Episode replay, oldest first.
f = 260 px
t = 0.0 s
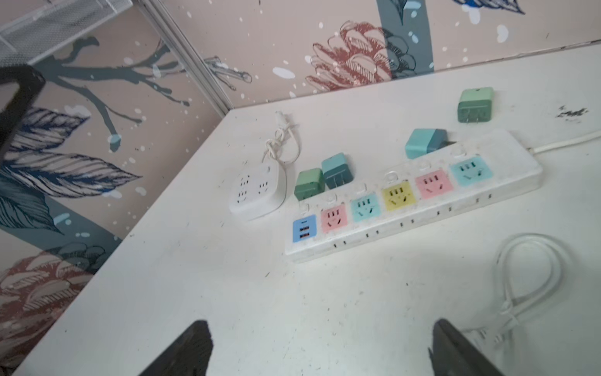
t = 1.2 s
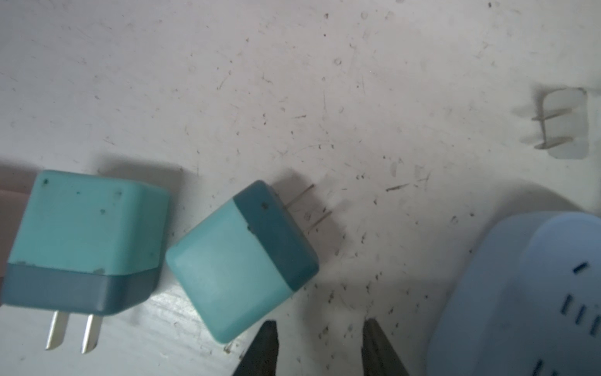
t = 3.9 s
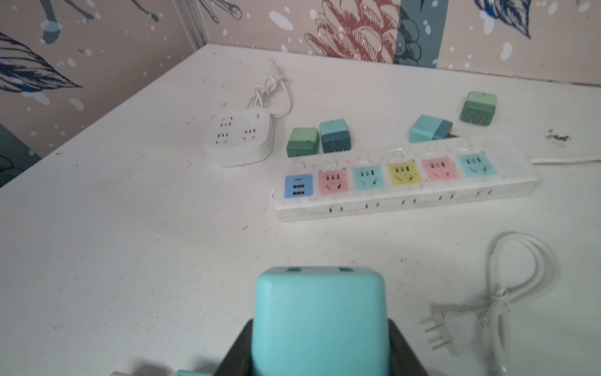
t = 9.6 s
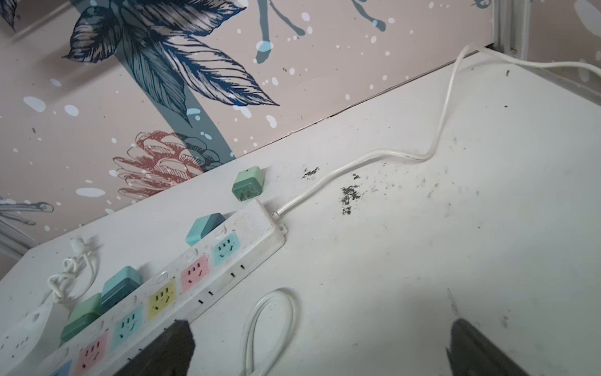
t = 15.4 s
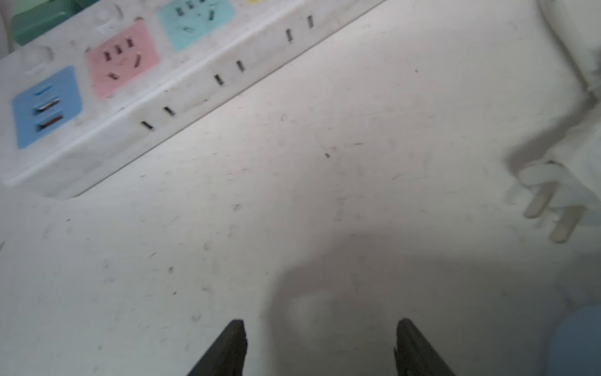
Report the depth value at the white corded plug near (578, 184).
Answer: 0.093 meters.
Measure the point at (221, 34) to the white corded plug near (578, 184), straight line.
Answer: 0.163 meters.
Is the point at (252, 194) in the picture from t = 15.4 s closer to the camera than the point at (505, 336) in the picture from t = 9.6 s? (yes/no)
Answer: Yes.
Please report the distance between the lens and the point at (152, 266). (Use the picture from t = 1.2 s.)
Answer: 0.116 meters.
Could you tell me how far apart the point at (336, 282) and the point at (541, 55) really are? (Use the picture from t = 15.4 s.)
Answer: 0.143 meters.
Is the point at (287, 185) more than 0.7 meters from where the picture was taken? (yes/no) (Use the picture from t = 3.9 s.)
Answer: No.
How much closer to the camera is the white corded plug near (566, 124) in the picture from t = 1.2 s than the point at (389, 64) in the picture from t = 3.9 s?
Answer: 0.403 meters.
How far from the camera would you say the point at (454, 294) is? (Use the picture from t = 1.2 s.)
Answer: 0.115 meters.
